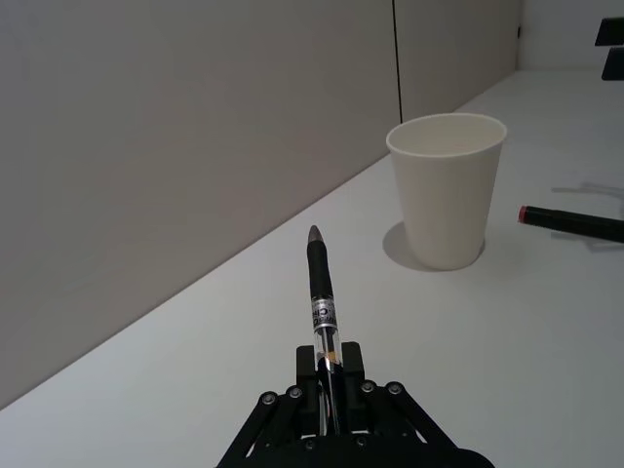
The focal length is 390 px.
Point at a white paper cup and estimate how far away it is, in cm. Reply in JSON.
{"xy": [448, 187], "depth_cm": 27.0}
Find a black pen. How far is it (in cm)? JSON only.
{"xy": [321, 292], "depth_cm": 17.8}
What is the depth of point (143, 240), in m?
0.330
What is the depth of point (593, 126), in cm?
51.1
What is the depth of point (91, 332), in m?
0.317
